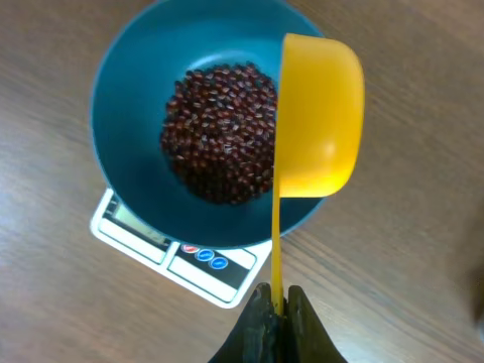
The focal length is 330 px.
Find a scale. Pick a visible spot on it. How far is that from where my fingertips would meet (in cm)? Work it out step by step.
Where the fingertips would meet: at (282, 301), depth ≈ 9.5 cm
Scale: at (216, 272), depth ≈ 30.1 cm
Ahead = object depth - fingertip depth = 30.1 - 9.5 = 20.6 cm
Right of the fingertips ≈ -6.2 cm
Down from the fingertips ≈ 5.0 cm
Straight-line distance = √(ahead² + right² + down²) = √(20.6² + (-6.2)² + 5.0²) = 22.1 cm
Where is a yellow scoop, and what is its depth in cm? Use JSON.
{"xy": [321, 99], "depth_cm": 9.7}
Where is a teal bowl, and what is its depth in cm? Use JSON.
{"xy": [187, 34], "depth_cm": 23.7}
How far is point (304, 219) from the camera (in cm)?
21.5
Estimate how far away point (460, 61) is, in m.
0.316
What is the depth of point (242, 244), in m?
0.217
